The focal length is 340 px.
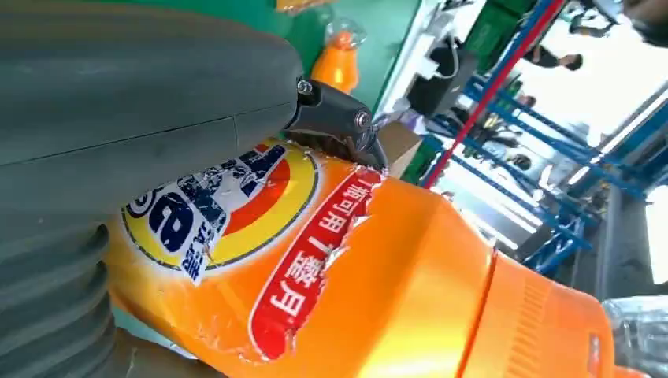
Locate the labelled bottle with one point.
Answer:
(394, 276)

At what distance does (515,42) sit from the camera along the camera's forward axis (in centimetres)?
199.5

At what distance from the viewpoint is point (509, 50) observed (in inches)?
81.01
